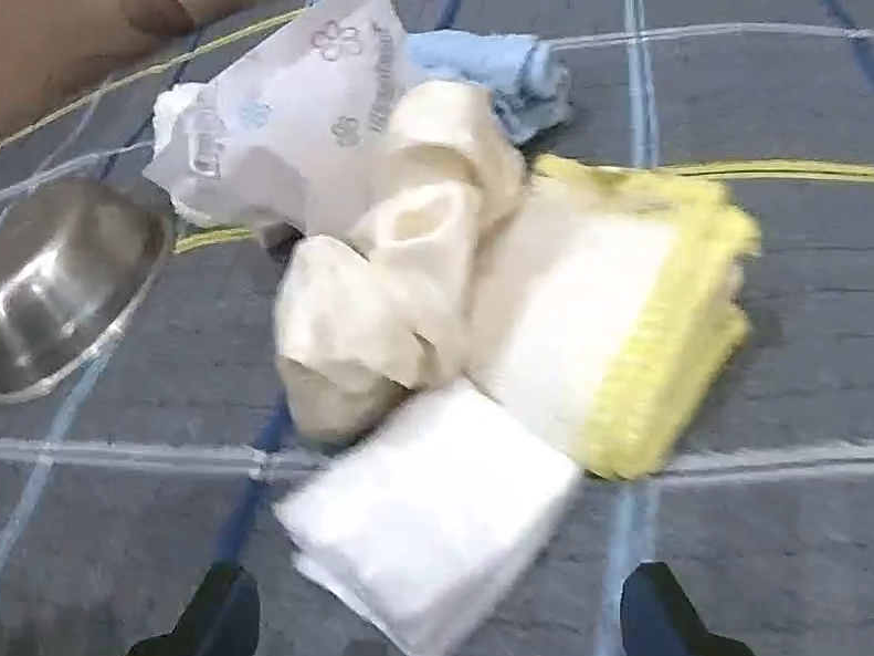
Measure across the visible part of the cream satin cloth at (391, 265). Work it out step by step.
True size: about 9.2 cm
Opposite edges: (328, 444), (456, 82)
Size in pixels = sqrt((456 - 328)^2 + (444 - 82)^2) = 384 px
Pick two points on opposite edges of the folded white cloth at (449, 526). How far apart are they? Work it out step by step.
True size: about 4.8 cm
Opposite edges: (356, 453), (518, 581)
Size in pixels = sqrt((518 - 356)^2 + (581 - 453)^2) = 206 px
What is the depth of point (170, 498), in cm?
19.4
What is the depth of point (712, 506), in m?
0.142
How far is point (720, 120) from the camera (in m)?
0.221
